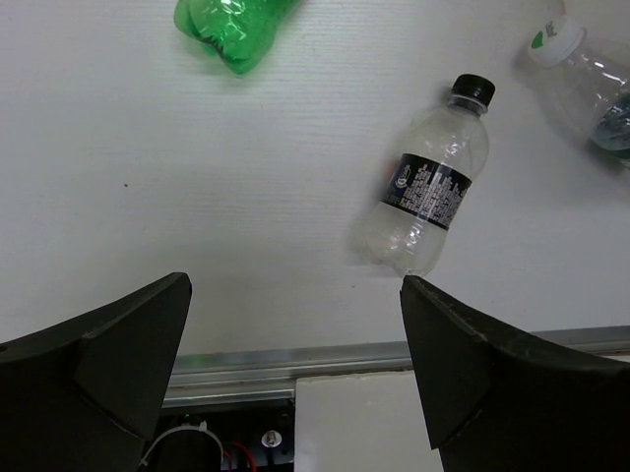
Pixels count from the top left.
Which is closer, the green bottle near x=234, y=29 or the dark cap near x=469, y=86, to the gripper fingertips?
The green bottle is nearest.
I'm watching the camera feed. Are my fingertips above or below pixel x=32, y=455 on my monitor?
The fingertips appear above pixel x=32, y=455 in the image.
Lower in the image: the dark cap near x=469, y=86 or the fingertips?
In the image, the fingertips appear lower than the dark cap near x=469, y=86.
